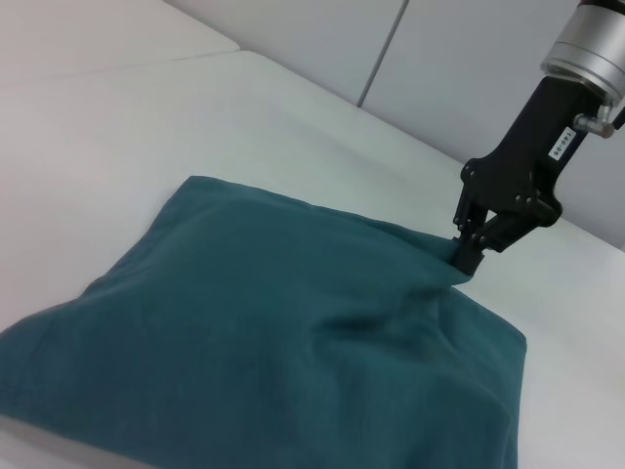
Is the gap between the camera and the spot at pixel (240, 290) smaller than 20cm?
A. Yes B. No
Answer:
B.
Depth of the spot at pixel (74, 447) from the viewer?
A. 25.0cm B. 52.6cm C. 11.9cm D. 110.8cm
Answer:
A.
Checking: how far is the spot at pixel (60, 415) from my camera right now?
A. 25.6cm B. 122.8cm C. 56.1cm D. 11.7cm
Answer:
A.
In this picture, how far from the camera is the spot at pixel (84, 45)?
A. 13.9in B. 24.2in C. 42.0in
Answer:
B.
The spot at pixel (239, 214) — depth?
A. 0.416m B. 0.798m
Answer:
A.
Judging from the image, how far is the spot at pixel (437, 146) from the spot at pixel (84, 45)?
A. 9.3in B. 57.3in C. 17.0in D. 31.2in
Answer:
C.
